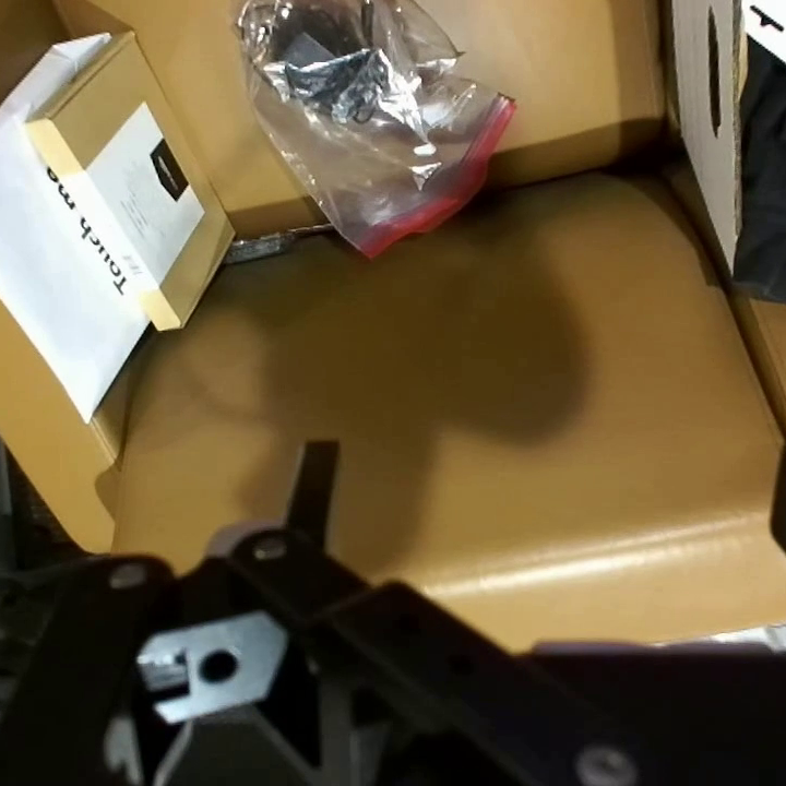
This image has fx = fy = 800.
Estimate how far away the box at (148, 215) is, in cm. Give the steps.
Real size ≈ 22.8 cm
Edge pixels: (77, 77), (195, 305)
Apparent size = √((195 - 77)² + (305 - 77)²) = 257 px
Distance from the camera = focal length × real size / apparent size = 800 × 22.8 / 257 = 71.0 cm
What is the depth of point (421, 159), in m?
0.740
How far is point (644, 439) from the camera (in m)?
0.626
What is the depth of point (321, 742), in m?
0.101
